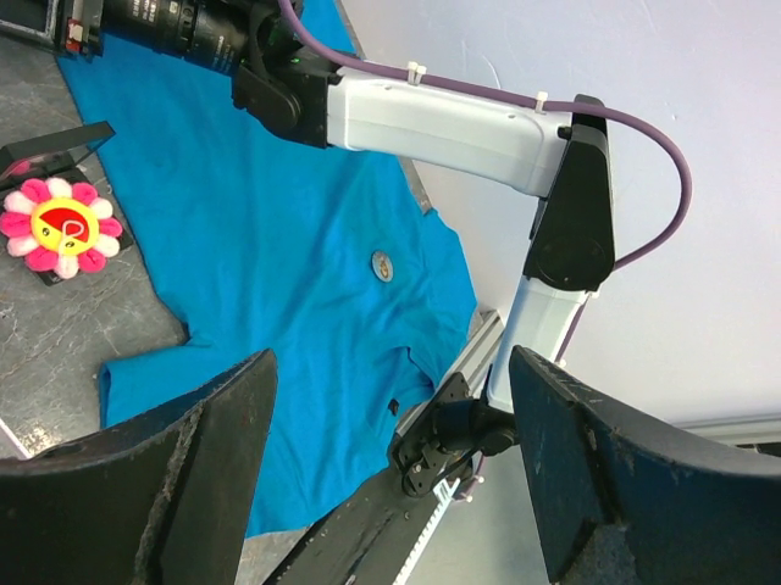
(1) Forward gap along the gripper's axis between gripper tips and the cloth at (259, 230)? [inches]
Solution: 11.3in.
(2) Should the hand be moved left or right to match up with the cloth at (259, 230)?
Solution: Left.
